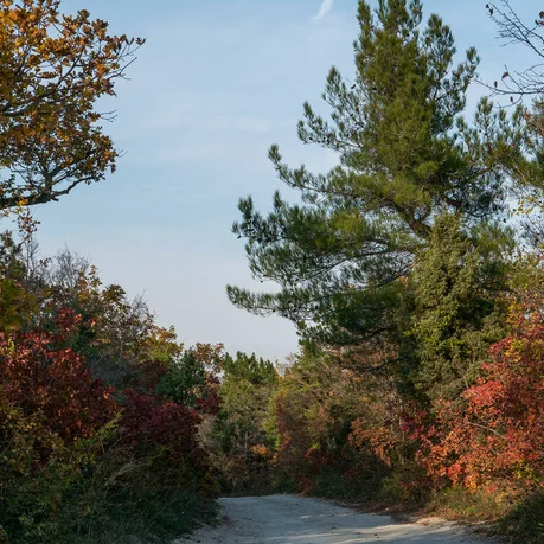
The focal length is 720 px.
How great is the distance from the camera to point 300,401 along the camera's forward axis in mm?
34293

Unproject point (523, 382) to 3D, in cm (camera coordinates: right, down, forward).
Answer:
(343, 150, 975)

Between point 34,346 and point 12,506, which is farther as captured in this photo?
point 34,346

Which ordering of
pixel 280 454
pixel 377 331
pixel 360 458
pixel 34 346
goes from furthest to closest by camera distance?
pixel 280 454, pixel 360 458, pixel 377 331, pixel 34 346

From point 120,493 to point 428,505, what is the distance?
28.3 feet

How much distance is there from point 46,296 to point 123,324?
47.1 ft

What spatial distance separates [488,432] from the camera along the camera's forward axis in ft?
44.6

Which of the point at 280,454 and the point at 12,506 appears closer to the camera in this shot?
the point at 12,506

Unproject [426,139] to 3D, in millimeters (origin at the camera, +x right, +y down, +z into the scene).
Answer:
(4397, -3788, 20384)

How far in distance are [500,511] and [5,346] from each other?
30.4ft

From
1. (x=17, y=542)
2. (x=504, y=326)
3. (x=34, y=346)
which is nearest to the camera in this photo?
(x=17, y=542)

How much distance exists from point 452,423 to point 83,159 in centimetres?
1101

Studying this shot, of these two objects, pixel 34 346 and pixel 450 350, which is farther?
pixel 450 350

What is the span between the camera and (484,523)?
45.7 feet

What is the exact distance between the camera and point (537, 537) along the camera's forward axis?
33.8ft

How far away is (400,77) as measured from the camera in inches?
853

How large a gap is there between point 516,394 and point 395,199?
36.7 ft

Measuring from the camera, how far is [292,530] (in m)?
16.2

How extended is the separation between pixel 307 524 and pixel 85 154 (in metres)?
11.9

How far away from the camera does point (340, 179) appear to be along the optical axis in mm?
21340

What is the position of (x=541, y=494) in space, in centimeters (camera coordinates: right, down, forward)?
(428, 355, 1140)

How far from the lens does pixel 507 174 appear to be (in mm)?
20815

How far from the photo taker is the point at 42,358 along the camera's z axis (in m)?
12.8
